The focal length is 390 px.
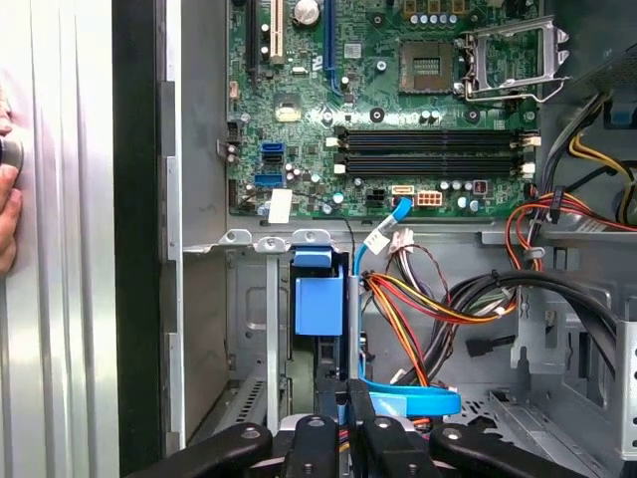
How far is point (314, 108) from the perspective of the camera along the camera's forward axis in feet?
1.024

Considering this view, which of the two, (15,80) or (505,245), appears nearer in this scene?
(505,245)

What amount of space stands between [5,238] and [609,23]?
1.529ft

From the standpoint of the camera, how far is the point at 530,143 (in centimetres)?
28.9

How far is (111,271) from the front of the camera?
0.345m

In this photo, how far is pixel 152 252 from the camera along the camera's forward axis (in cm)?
16.4

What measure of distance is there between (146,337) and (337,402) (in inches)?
3.31

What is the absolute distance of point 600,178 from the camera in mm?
313

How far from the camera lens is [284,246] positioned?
0.176 meters

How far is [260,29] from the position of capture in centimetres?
30.8

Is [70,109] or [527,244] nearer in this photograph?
[527,244]

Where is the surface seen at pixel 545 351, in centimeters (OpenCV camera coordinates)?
(15.7, 7.4, 26.9)

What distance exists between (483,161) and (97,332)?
1.172ft

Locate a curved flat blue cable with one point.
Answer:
(408, 401)

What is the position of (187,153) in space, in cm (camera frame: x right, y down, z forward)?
(-8.1, -5.6, 24.4)

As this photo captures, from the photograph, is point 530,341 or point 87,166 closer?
point 530,341

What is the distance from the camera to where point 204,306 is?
0.274 meters

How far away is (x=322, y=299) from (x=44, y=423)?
13.15 inches
